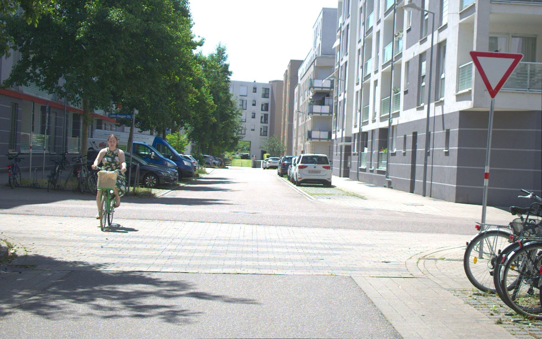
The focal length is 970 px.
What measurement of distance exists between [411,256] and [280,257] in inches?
87.1

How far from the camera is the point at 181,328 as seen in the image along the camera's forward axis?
841 cm

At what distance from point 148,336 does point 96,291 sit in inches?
104

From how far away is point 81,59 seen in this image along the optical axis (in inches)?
1297

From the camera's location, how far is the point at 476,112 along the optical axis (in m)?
32.5

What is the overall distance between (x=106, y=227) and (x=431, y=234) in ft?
22.2

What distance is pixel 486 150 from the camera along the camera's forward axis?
3220 cm

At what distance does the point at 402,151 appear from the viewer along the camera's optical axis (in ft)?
153

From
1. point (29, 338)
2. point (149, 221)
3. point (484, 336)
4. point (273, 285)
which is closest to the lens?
point (29, 338)

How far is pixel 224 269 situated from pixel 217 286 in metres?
1.73

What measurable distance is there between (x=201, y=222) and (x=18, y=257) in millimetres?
7284

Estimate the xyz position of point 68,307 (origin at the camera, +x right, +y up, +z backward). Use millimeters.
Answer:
(-1933, -1355, -9313)

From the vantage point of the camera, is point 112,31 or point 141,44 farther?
point 141,44

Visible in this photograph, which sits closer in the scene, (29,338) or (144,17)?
(29,338)

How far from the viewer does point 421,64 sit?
4267 centimetres

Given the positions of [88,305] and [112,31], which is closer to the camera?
[88,305]

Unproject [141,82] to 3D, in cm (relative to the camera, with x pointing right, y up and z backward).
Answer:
(-447, 291, -3376)

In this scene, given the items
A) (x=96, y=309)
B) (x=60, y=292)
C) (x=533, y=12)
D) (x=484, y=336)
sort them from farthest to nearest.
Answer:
(x=533, y=12) > (x=60, y=292) > (x=96, y=309) > (x=484, y=336)

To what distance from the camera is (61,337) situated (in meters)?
7.87

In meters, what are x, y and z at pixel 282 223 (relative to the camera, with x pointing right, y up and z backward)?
(0.29, -1.23, -20.90)

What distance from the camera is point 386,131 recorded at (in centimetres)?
5375

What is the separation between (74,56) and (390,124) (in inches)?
909

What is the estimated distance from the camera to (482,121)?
3234 cm
